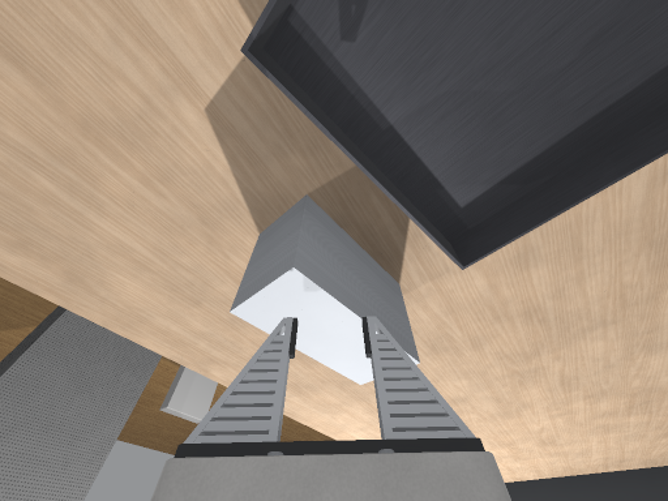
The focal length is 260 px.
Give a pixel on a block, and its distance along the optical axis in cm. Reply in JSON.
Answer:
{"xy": [321, 290], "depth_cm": 14.4}

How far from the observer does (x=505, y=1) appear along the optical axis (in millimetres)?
127

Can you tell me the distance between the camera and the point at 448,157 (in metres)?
0.174

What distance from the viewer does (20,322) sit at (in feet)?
5.808

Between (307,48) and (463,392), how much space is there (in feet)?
1.583

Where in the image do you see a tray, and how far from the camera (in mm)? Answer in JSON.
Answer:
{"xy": [476, 102], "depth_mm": 154}

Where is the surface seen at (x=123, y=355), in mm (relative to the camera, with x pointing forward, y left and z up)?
(1055, 854, -426)

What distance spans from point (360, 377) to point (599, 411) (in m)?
0.546

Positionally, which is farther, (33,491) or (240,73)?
(33,491)

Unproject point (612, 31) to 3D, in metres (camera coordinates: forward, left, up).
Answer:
(0.134, -0.143, 0.112)

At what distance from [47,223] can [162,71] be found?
0.563ft

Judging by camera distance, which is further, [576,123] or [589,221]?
[589,221]

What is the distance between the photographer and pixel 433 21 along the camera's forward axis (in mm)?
131

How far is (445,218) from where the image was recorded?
20.5cm

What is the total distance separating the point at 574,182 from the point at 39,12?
1.040 ft

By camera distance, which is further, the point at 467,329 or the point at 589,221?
the point at 467,329

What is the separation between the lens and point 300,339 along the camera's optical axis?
0.175 metres

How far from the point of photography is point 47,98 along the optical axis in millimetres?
156

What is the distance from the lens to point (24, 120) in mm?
164
